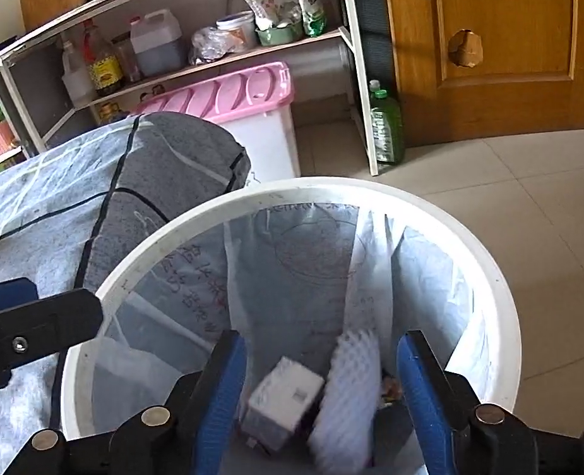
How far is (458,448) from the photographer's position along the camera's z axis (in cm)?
6.6

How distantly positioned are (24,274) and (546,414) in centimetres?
76.9

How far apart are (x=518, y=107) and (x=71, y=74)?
1538 mm

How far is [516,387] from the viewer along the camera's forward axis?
12.8cm

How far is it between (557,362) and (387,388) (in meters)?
0.534

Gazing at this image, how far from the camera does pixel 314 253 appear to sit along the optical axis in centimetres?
28.8

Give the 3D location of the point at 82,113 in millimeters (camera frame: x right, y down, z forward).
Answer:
(-824, -481, 1306)

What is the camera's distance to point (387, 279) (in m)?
0.268

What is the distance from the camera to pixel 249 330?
31.6cm

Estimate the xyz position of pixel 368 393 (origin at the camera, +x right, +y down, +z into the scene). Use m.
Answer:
(0.051, 0.106, 0.246)

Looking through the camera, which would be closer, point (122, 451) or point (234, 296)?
point (122, 451)

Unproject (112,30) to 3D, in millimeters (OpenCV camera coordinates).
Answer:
(-644, -726, 1128)

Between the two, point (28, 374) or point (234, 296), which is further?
point (234, 296)

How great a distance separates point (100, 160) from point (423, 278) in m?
0.370

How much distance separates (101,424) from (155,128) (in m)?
0.379

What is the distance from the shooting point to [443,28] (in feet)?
3.162

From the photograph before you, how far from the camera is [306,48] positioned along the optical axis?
1.237 meters

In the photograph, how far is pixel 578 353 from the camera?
58.5cm

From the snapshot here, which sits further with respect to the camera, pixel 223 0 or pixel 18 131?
pixel 223 0

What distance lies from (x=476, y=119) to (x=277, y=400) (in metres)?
1.193

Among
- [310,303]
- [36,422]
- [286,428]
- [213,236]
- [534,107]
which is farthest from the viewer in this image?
[534,107]

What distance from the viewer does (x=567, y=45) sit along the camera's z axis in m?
0.932

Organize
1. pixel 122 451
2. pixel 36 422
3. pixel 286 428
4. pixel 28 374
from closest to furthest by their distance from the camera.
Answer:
pixel 122 451
pixel 36 422
pixel 28 374
pixel 286 428
